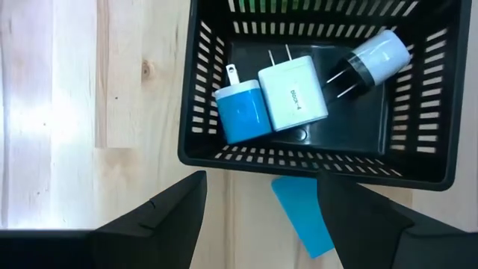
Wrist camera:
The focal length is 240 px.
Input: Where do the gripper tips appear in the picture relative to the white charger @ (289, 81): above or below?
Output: below
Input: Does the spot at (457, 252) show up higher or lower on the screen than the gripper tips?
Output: lower
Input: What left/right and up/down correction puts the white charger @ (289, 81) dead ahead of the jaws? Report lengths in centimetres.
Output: 2.2 centimeters right; 3.5 centimeters up
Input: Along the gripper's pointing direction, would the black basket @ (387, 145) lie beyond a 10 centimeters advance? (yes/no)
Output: no
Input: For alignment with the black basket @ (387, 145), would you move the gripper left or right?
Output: right
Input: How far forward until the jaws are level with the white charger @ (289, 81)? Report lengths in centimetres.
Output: 6.9 centimeters
